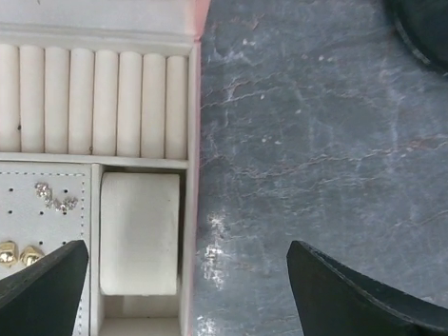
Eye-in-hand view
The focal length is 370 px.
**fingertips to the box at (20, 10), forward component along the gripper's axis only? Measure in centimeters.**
Approx. 11.4 cm

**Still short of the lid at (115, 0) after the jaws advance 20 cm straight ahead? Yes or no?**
No

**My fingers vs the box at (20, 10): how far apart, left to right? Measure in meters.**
0.085 m to the left

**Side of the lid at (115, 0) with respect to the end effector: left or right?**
Left

